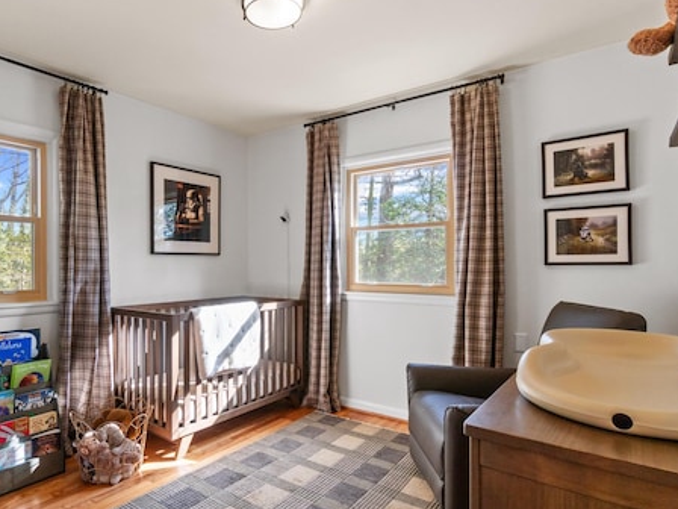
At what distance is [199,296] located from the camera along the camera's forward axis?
3.51 meters

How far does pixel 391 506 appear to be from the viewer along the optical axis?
2.08 m

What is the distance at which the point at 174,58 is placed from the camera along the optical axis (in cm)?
240

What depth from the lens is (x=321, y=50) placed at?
7.93 feet

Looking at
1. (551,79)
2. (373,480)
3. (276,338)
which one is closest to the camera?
(373,480)

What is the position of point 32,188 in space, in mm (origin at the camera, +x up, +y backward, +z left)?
(421, -2461, 1957)

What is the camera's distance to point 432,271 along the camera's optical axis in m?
3.18

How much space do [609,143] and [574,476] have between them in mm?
2355

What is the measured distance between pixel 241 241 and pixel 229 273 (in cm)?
34

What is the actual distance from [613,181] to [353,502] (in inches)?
88.0

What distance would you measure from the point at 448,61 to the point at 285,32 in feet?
3.43

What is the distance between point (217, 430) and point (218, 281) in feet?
4.27

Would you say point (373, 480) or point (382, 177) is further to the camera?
point (382, 177)

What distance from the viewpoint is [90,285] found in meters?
2.51

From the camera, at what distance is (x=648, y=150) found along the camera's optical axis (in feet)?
8.18

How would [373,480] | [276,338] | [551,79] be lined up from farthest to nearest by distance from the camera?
[276,338]
[551,79]
[373,480]

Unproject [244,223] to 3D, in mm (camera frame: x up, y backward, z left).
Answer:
(302, -4000, 937)

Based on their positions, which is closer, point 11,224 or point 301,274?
point 11,224

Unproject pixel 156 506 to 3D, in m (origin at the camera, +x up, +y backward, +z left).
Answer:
(-1.23, -1.97, 0.90)

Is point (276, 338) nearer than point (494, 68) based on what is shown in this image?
No

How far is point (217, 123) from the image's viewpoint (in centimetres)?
363

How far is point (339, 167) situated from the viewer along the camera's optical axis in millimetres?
3447

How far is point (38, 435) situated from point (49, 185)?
1.49 m
